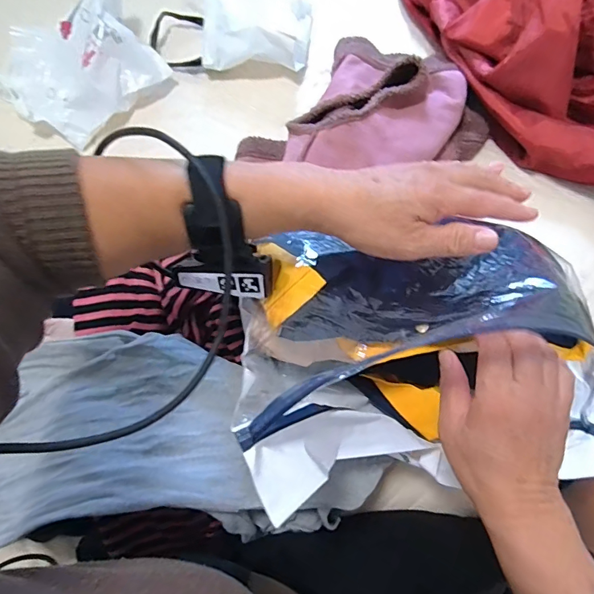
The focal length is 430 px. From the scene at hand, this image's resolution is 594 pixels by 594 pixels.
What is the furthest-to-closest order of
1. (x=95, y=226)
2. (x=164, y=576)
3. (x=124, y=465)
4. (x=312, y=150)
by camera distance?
(x=312, y=150) > (x=124, y=465) > (x=95, y=226) > (x=164, y=576)

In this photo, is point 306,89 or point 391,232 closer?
point 391,232

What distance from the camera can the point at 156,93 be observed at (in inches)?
30.98

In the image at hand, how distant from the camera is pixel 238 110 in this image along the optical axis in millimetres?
788

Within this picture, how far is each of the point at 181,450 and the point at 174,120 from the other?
595 mm

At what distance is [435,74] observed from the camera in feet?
2.322

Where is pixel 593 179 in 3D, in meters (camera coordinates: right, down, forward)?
(0.443, -0.174, 0.609)

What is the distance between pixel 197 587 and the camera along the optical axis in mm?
227

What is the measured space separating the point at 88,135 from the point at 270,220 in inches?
24.16

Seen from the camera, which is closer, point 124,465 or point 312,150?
point 124,465

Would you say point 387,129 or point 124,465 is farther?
point 387,129

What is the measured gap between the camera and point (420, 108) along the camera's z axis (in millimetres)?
644

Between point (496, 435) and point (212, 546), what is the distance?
1.123 ft

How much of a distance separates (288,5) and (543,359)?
789mm

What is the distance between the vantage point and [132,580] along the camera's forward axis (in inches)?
8.65

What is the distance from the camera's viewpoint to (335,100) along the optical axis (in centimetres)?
66.5

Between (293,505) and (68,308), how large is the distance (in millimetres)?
339

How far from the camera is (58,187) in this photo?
255mm

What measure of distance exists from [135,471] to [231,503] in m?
0.087

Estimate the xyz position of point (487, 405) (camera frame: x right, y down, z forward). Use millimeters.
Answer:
(134, 77, 287)

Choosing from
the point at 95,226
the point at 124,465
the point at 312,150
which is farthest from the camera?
the point at 312,150

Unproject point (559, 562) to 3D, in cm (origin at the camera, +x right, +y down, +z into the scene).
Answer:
(16.3, 16.6, 24.6)

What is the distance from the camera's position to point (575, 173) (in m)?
0.608
